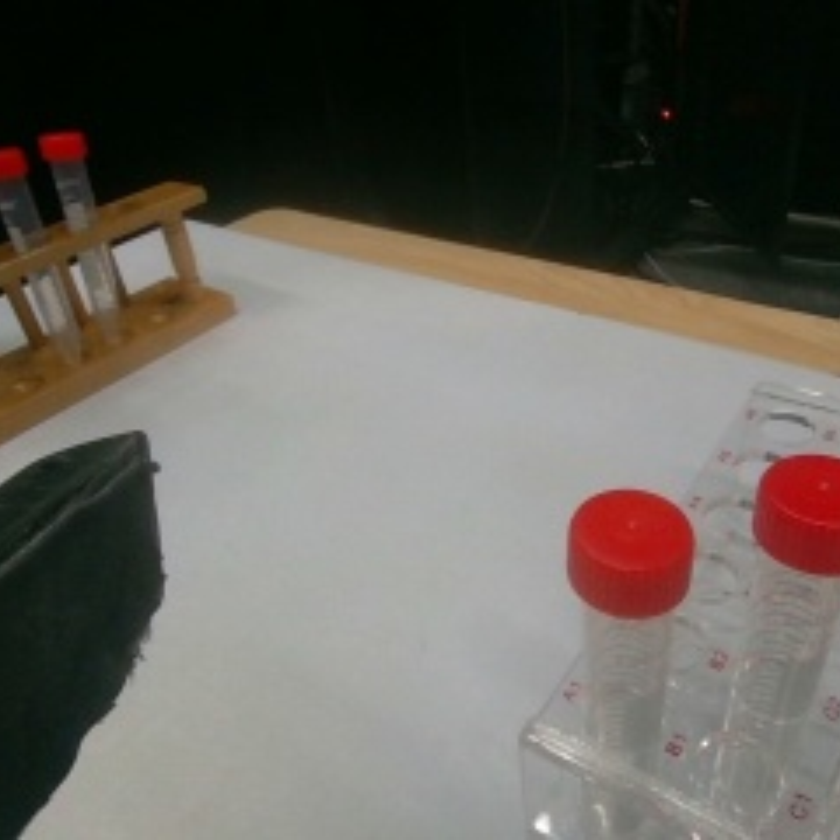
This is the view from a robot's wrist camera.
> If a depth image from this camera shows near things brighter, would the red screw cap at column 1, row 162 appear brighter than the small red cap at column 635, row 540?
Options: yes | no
no
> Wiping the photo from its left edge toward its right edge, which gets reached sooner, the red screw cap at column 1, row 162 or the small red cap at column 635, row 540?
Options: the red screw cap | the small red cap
the red screw cap
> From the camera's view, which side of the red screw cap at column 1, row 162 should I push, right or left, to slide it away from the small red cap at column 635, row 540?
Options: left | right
right
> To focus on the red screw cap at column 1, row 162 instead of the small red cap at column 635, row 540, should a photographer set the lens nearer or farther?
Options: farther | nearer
farther
